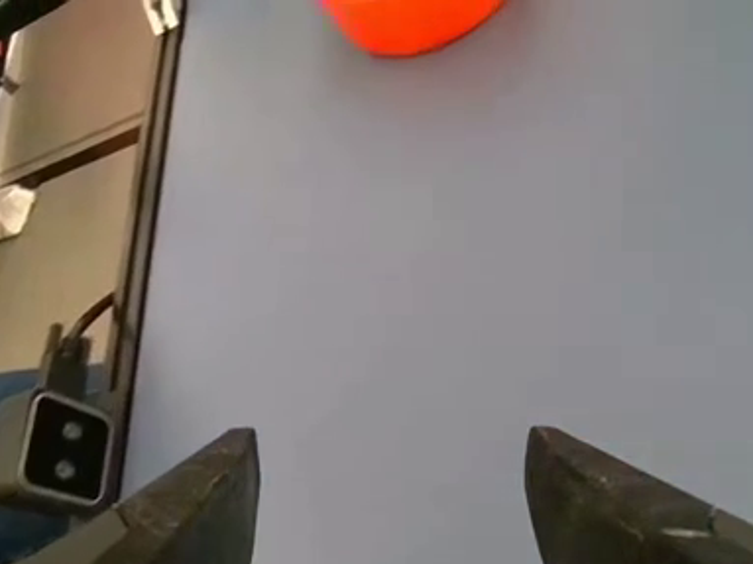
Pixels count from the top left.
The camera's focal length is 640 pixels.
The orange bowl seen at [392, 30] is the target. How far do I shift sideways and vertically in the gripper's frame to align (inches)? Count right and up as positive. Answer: 1, 4
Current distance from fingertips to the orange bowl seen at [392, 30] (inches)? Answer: 10
